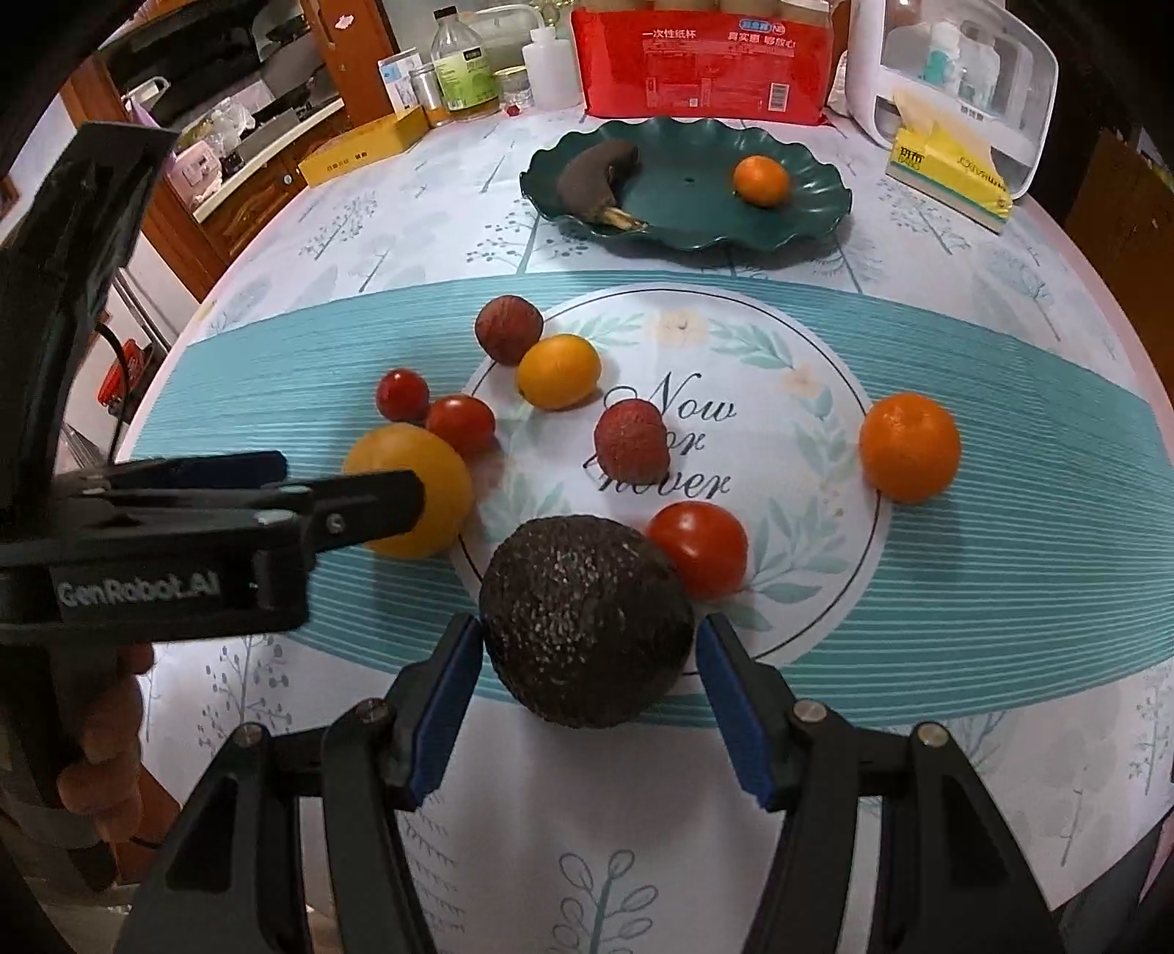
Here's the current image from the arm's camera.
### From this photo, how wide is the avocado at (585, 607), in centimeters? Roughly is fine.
The avocado at (585, 607): about 6 cm.

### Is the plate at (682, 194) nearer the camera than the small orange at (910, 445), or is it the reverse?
Should be the small orange.

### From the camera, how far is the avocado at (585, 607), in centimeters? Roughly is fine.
I'd estimate 11 cm.

